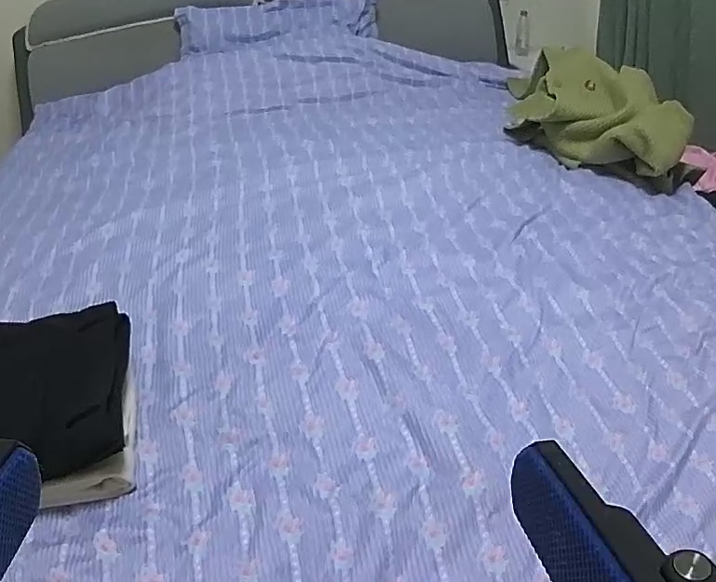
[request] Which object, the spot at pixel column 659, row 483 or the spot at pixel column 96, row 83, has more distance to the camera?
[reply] the spot at pixel column 96, row 83
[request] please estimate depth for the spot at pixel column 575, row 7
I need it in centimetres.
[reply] approx. 233.4 cm
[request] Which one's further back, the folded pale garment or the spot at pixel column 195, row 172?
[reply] the spot at pixel column 195, row 172
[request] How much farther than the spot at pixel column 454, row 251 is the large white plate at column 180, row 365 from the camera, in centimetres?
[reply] can't see any large white plate
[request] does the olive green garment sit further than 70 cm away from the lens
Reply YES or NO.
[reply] YES
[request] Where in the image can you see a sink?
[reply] not in view
